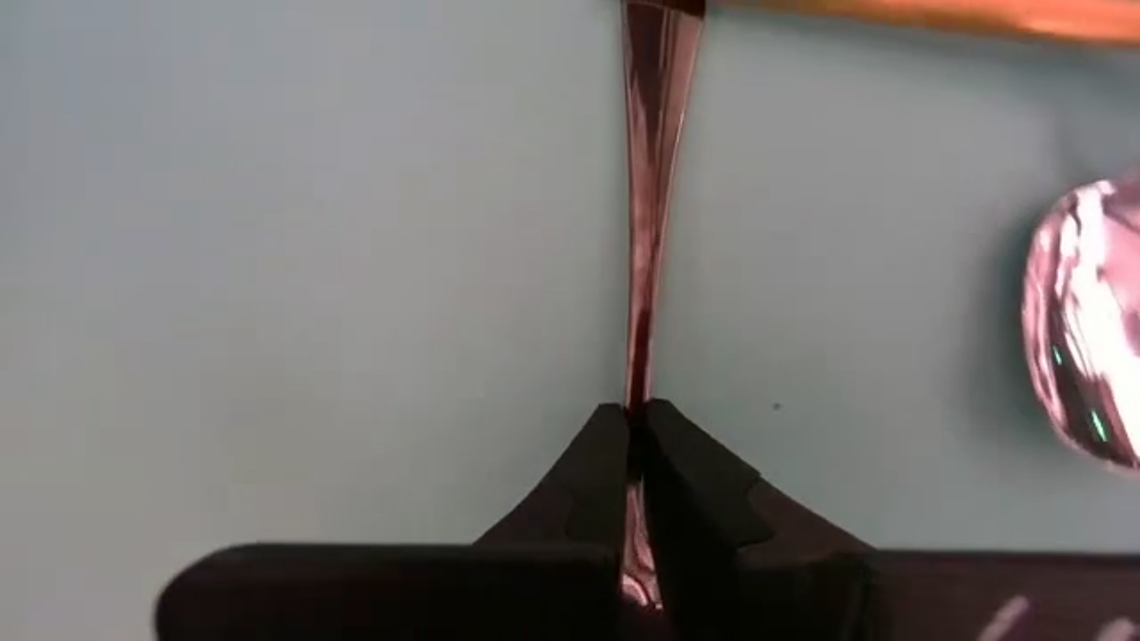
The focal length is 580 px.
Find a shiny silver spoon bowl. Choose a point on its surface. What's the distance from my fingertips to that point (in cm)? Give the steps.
Where the fingertips would meet: pixel (628, 427), depth ~ 11.0 cm
Shiny silver spoon bowl: pixel (1082, 269), depth ~ 9.2 cm
Ahead = object depth - fingertip depth = 9.2 - 11.0 = -1.8 cm
Right of the fingertips ~ 7.2 cm
Down from the fingertips ~ -2.8 cm
Straight-line distance = sqrt(ahead**2 + right**2 + down**2) = sqrt((-1.8)**2 + 7.2**2 + (-2.8)**2) = 7.9 cm
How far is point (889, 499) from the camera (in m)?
0.101
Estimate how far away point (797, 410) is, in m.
0.102
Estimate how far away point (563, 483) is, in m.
0.072
